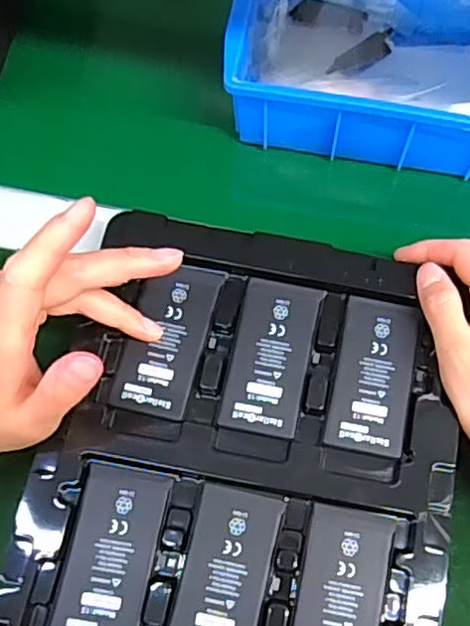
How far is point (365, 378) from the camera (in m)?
0.35
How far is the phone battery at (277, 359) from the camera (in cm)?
35.0
